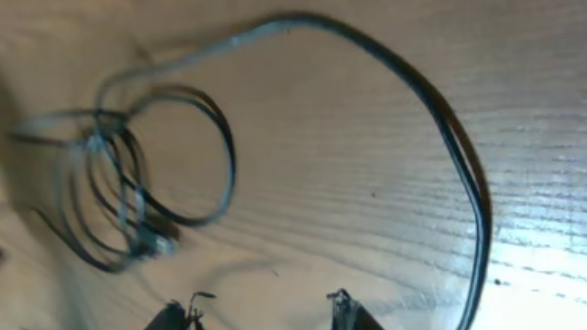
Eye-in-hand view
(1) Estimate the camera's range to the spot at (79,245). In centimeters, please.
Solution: That's 50.6 centimeters.
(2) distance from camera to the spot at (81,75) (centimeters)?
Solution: 42.9 centimeters, roughly.
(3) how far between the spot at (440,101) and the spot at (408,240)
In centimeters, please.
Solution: ~7.1 centimeters
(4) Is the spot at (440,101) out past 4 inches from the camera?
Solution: Yes
